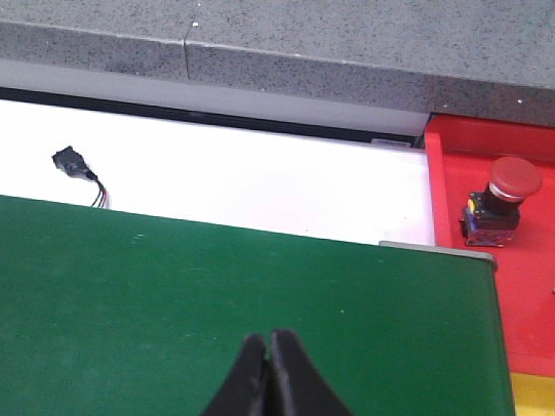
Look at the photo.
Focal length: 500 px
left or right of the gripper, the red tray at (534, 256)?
right
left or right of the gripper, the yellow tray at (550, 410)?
right
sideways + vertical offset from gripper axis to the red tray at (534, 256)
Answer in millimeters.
right: 216 millimeters / down: 90 millimeters
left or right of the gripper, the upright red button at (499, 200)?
right
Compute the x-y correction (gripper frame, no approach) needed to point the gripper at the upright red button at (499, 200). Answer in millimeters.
right: 171 millimeters / down: 36 millimeters
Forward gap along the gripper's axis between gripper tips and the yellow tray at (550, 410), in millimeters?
170 millimeters
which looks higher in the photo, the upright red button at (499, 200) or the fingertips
the upright red button at (499, 200)
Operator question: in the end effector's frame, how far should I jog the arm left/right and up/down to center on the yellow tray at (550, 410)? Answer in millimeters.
right: 185 millimeters / down: 154 millimeters
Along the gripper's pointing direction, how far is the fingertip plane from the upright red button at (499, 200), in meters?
0.258 meters
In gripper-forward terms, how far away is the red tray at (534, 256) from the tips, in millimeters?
276 millimeters
